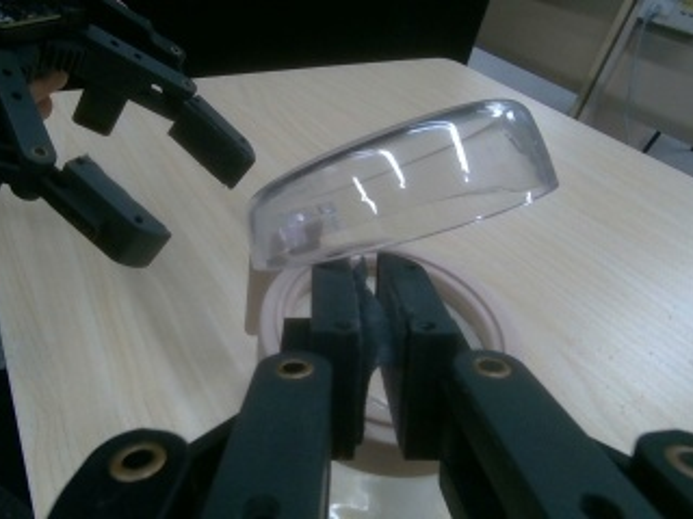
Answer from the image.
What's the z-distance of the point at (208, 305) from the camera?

0.261 m

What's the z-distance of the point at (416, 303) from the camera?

0.084 m

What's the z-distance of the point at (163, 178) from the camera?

0.349 m

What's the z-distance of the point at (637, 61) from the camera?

1.151 m

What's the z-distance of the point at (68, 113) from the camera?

0.401 m

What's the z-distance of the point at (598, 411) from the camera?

0.250 m

